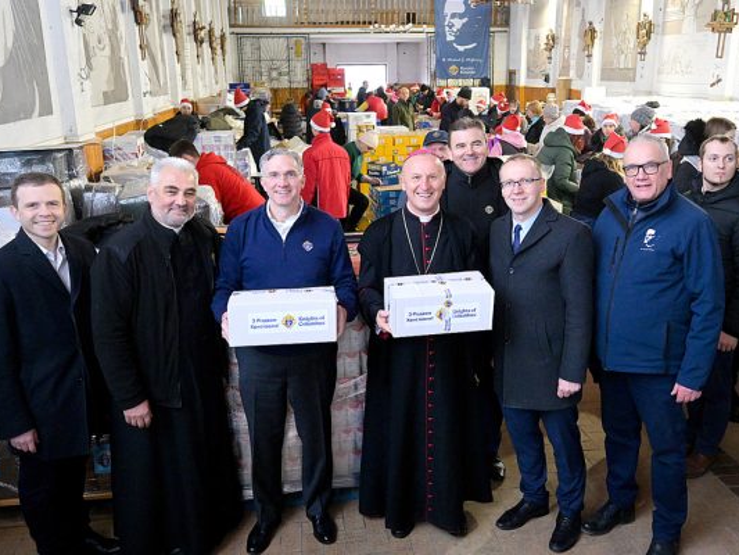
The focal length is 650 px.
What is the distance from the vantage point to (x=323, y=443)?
311cm

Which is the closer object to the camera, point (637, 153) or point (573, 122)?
point (637, 153)

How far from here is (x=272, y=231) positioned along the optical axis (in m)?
2.86

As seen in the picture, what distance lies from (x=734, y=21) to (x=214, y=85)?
44.8ft

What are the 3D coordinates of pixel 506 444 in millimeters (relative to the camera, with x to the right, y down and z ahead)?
(867, 1056, 4085)

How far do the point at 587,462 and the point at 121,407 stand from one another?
8.80 ft

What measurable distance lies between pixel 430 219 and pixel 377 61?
2876 centimetres

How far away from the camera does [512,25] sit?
24604 millimetres

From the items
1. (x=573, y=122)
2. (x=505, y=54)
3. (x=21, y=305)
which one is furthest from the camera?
(x=505, y=54)

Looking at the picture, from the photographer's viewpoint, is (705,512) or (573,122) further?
(573,122)

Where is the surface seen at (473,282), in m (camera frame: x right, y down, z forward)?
(0.43, 0.02, 2.68)

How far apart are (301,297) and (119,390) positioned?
84 cm

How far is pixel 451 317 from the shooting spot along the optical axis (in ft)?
8.58

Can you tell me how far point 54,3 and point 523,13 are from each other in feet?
67.0

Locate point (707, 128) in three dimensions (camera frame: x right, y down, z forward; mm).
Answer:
(2494, -1099, 4777)

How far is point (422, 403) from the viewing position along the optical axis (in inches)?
118

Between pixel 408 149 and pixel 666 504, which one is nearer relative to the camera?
pixel 666 504

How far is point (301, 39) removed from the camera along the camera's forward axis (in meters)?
24.4

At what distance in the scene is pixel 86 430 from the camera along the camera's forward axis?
274 cm

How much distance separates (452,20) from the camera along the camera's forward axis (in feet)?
59.5

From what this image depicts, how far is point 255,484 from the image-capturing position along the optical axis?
3.11m

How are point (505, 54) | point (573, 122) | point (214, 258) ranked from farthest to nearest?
point (505, 54)
point (573, 122)
point (214, 258)

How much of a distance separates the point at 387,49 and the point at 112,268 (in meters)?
29.3
